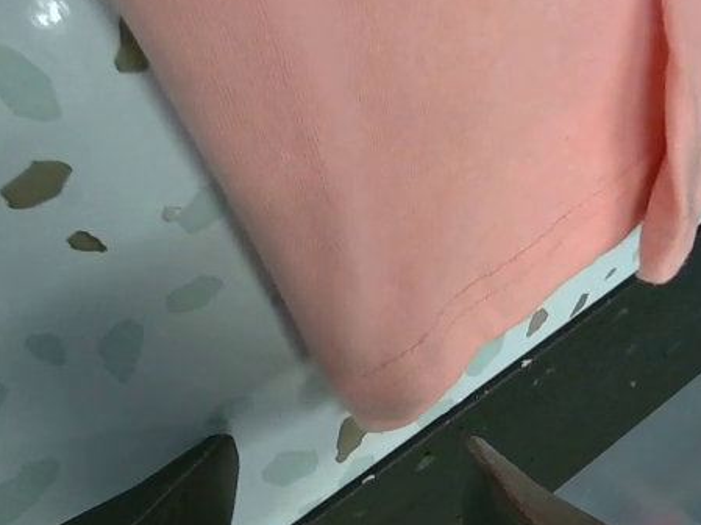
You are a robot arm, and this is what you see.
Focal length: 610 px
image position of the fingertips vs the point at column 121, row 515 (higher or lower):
higher
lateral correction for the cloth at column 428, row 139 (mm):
right 18
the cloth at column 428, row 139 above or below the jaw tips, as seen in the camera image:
above
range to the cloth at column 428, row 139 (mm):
121
